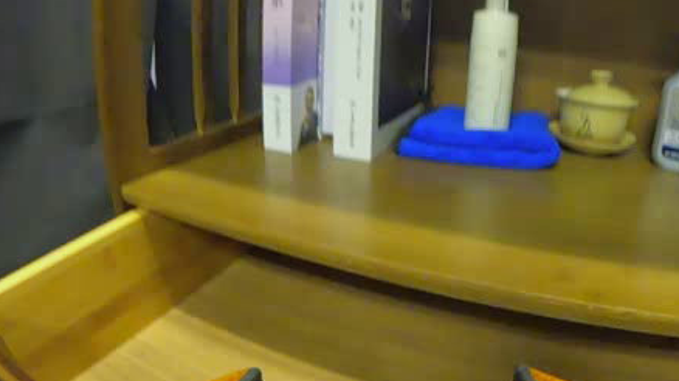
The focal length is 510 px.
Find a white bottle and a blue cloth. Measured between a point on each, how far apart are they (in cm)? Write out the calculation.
White bottle: pixel (495, 27), depth ≈ 43.6 cm
Blue cloth: pixel (517, 146), depth ≈ 41.4 cm
Offset in the image plane ≈ 12.7 cm
Depth offset = 43.6 - 41.4 = 2.2 cm
Total distance = sqrt(offset in the image plane^2 + depth offset^2) = sqrt(12.7^2 + 2.2^2) = 12.9 cm
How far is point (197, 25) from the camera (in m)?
0.386
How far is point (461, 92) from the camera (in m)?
0.562
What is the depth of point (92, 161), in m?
0.828
